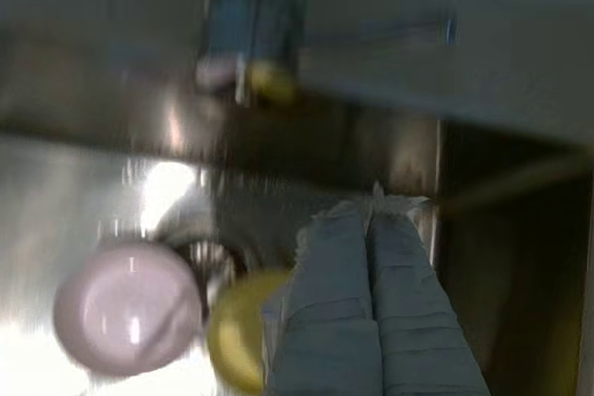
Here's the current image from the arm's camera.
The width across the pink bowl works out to 5.1 inches.
